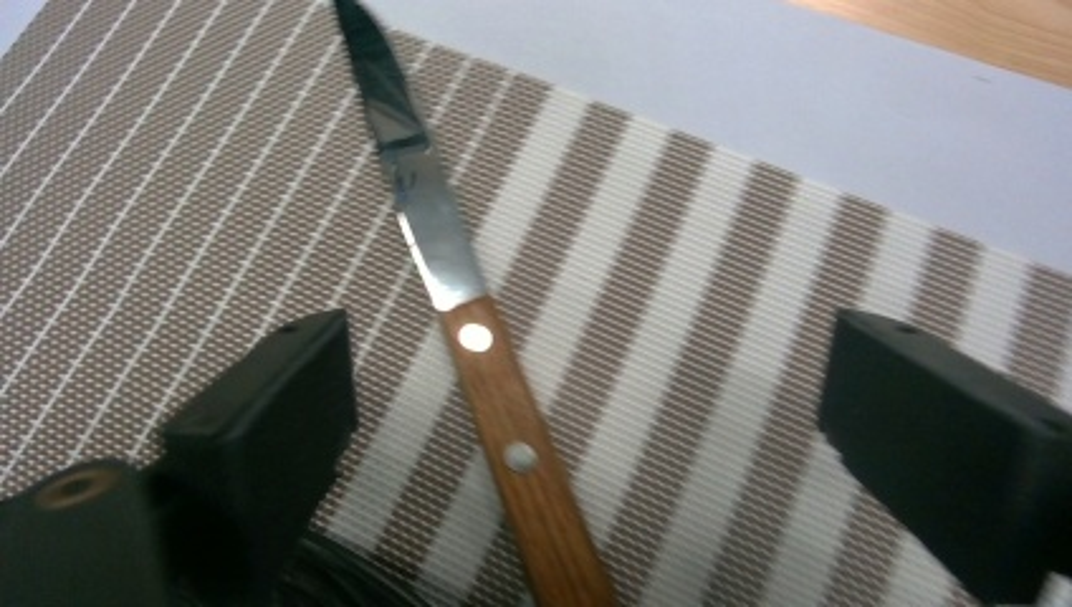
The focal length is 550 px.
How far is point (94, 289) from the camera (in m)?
0.138
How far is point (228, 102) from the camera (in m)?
0.151
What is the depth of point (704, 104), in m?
0.143
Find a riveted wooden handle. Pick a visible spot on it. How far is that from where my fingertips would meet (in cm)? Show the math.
Where the fingertips would meet: at (578, 335), depth ≈ 11.2 cm
Riveted wooden handle: at (565, 567), depth ≈ 10.9 cm
Ahead = object depth - fingertip depth = 10.9 - 11.2 = -0.3 cm
Right of the fingertips ≈ -0.3 cm
Down from the fingertips ≈ 4.6 cm
Distance = sqrt(ahead^2 + right^2 + down^2) = sqrt((-0.3)^2 + (-0.3)^2 + 4.6^2) = 4.6 cm
